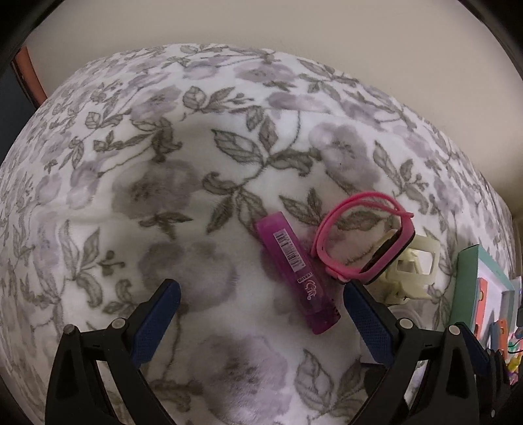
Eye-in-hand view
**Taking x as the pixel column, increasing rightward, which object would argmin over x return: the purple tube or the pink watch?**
the purple tube

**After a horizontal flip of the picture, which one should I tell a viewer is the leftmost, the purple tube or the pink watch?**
the pink watch

